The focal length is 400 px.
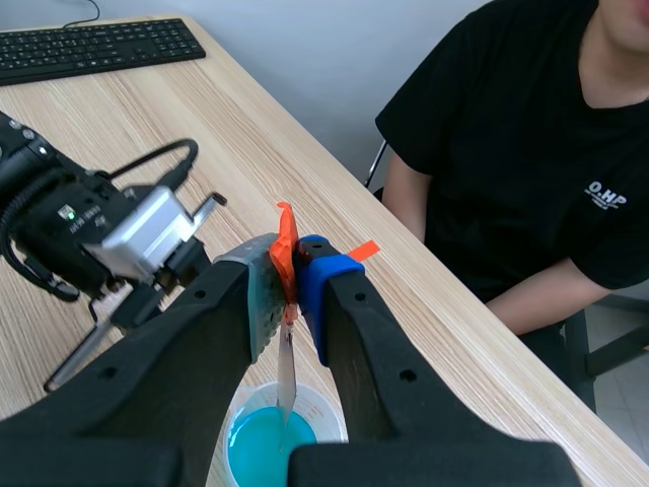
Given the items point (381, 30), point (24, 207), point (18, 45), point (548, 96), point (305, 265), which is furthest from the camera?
point (381, 30)

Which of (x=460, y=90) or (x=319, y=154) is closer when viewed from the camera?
(x=460, y=90)

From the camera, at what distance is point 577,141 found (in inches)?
20.18

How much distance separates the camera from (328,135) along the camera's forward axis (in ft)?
3.319

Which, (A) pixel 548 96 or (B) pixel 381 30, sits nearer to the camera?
(A) pixel 548 96

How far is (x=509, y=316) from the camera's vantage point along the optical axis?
0.678 metres

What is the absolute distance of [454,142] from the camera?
60.2 cm

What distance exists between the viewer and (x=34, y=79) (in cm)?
59.1

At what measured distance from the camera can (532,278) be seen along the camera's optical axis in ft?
2.218

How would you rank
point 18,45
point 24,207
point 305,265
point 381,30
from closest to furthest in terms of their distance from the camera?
point 305,265
point 24,207
point 18,45
point 381,30

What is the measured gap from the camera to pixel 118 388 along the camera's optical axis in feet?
0.198

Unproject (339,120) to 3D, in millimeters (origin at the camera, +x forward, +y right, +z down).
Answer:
(976, 22, -298)

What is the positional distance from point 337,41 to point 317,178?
15.47 inches

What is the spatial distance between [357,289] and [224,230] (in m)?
0.442

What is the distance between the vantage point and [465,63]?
1.748 ft

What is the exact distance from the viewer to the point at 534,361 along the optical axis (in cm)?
49.7

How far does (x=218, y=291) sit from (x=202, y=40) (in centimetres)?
81.6

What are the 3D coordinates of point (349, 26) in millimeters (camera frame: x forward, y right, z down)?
(805, 39, -439)

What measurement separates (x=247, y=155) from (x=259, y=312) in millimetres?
526

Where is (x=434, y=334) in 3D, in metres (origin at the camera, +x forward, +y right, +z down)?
(0.490, 0.129, 0.115)

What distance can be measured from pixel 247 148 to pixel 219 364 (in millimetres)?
559

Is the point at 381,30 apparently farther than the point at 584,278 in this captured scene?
Yes

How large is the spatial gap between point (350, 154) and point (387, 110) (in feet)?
1.344
